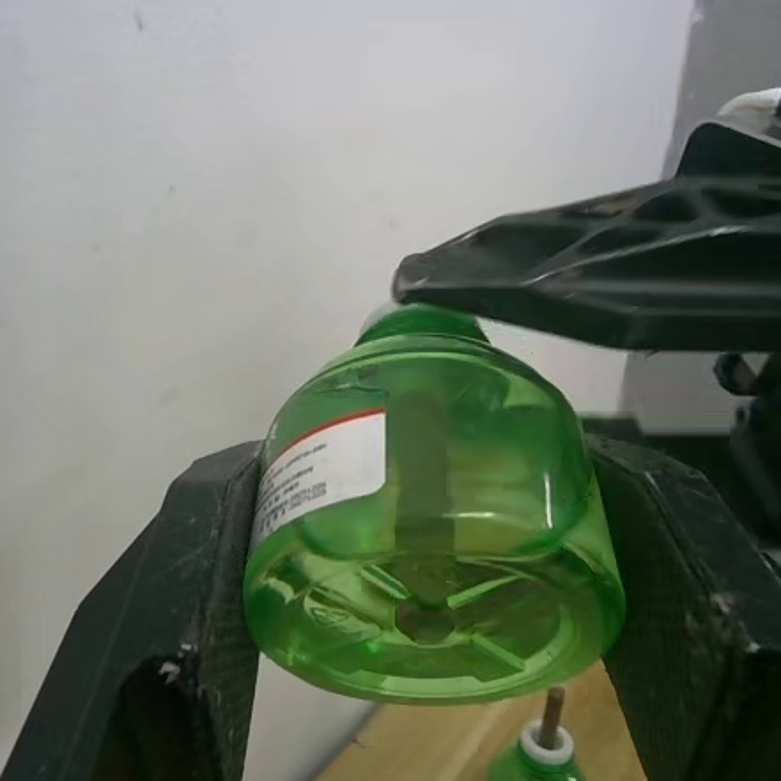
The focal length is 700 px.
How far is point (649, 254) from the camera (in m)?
0.08
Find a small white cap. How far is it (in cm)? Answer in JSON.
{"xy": [560, 755], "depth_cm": 28.6}
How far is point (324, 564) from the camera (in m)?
0.07
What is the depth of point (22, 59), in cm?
14.8
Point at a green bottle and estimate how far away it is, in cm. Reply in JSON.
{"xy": [477, 597], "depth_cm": 7.0}
